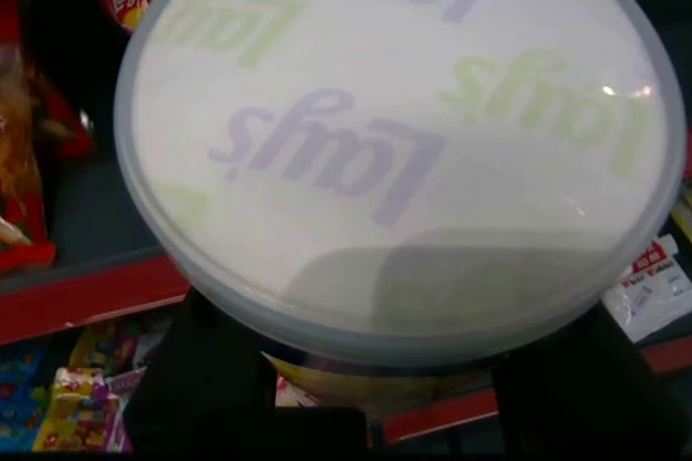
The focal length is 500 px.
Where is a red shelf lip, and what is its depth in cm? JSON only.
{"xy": [132, 287], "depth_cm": 39.3}
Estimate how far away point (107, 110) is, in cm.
54.2
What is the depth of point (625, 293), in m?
0.706
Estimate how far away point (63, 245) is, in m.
0.419
